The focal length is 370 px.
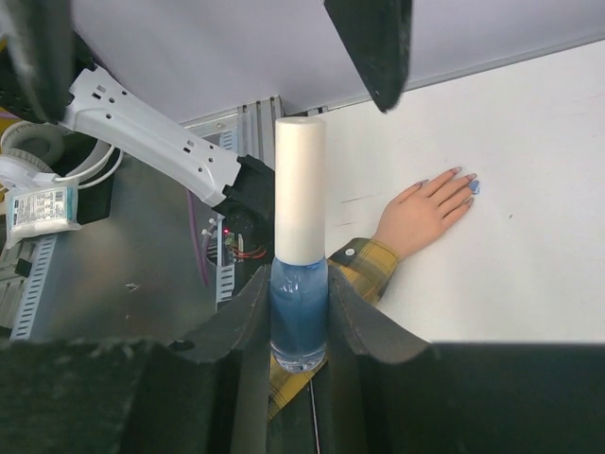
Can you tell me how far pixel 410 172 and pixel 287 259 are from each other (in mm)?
508

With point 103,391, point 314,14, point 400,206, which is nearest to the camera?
point 103,391

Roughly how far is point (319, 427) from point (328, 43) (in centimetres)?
61.4

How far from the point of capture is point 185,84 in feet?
2.287

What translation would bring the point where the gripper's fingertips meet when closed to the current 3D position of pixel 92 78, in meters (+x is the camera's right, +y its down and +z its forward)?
(-0.215, -0.174, 0.225)

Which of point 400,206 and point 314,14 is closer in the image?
point 400,206

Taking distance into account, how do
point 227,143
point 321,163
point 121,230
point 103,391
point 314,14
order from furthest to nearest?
1. point 227,143
2. point 121,230
3. point 314,14
4. point 321,163
5. point 103,391

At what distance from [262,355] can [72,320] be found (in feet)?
2.070

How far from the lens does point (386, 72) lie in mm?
112

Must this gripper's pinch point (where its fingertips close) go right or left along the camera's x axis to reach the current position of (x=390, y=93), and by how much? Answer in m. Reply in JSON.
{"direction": "right", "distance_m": 0.028}

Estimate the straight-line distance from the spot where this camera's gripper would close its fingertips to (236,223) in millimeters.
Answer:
357

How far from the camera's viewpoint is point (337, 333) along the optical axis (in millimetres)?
96

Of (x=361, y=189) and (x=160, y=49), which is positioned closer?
(x=361, y=189)

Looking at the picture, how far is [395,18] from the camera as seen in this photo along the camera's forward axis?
10.6cm

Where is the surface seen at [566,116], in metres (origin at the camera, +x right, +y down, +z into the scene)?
(0.407, -0.178, 0.565)

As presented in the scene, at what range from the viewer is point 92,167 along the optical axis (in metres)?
0.672

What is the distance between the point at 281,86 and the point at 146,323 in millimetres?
498

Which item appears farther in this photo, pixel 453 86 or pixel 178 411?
pixel 453 86

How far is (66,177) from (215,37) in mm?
365

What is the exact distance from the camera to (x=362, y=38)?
12.0 centimetres

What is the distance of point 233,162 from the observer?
45.6cm

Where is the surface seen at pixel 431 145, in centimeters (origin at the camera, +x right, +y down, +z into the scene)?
(20.9, -14.1, 60.0)

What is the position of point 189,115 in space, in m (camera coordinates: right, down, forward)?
(-0.235, -0.238, 0.756)

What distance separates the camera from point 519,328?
43.8 centimetres

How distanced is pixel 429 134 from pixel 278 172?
562 mm

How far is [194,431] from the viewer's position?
0.046m

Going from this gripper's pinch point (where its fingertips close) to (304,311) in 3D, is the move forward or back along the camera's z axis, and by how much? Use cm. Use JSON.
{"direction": "back", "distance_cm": 2.9}
